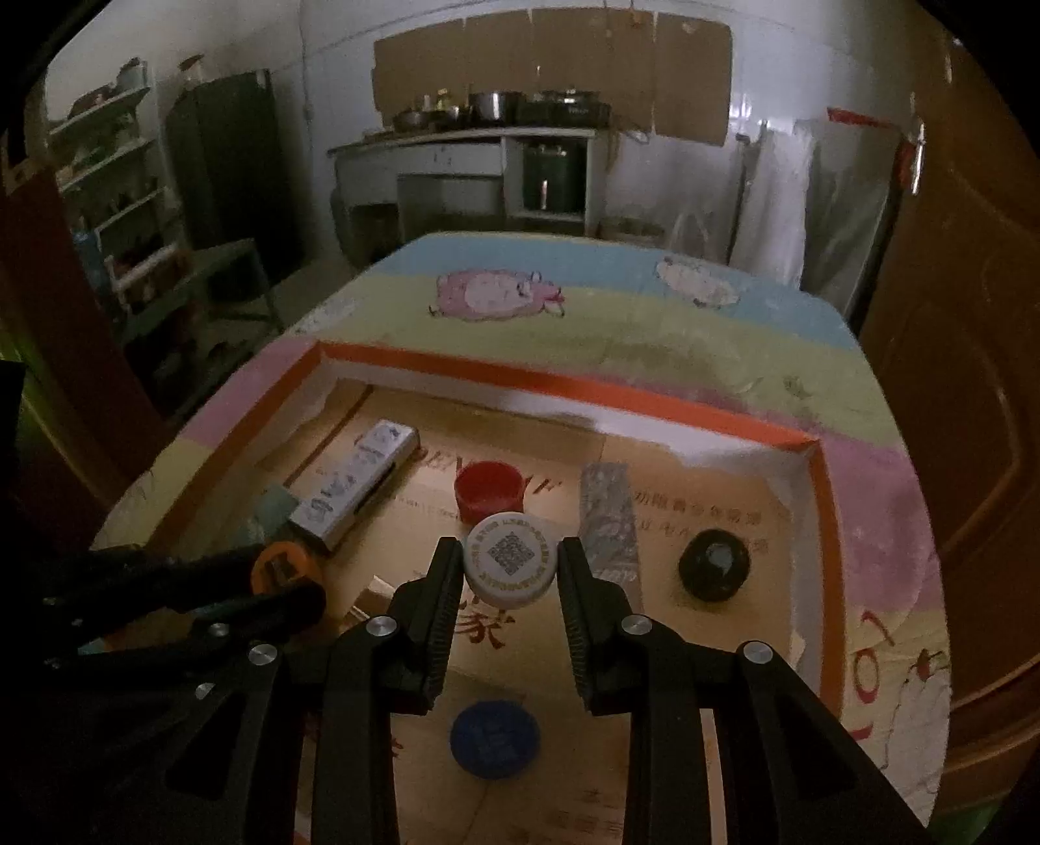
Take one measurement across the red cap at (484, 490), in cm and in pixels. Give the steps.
Physical size ≈ 3.0 cm
Opposite edges: (456, 498), (524, 479)
Size in the image = √((524 - 456)² + (498 - 479)²) = 71 px
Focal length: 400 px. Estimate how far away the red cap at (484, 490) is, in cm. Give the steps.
Distance from the camera = focal length · physical size / size in the image = 400 · 3.0 / 71 = 16.9 cm
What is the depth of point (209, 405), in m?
0.25
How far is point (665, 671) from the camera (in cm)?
6.3
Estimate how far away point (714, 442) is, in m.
0.18
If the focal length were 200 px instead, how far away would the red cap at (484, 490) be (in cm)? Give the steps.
Distance from the camera = focal length · physical size / size in the image = 200 · 3.0 / 71 = 8.5 cm
